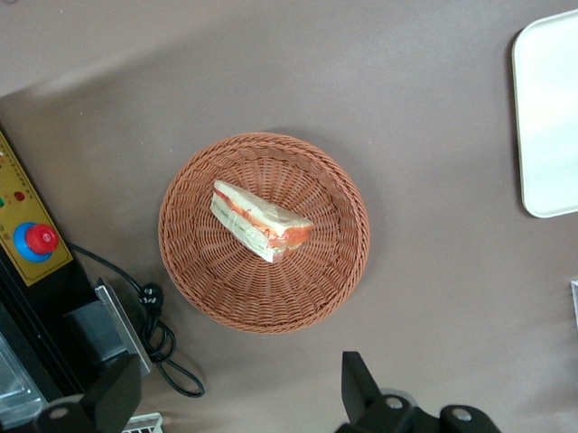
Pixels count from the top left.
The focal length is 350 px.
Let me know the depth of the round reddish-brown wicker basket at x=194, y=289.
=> I'd estimate 507 mm.
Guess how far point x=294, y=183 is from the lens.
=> Looks like 503 mm.
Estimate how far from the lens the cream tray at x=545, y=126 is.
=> Somewhere near 479 mm.
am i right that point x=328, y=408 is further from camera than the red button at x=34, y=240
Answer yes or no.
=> yes
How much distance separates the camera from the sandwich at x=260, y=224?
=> It's 450 mm away.
